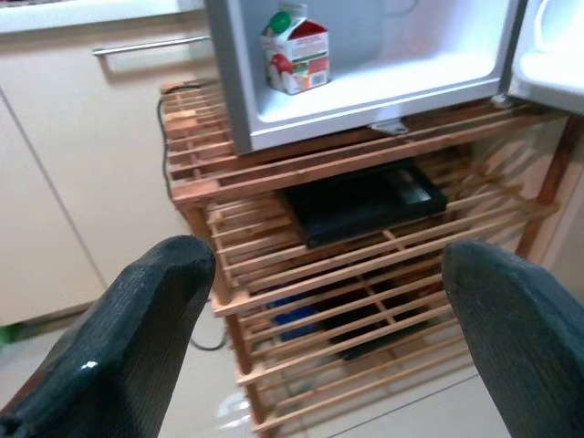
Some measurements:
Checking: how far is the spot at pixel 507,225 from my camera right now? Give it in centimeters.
63.5 cm
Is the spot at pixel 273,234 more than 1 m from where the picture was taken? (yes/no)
no
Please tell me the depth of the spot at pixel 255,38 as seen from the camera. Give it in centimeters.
52.4 cm
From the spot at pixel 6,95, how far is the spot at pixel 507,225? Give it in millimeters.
948 mm
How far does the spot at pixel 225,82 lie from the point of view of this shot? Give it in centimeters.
40.9 cm
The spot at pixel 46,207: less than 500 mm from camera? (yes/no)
no
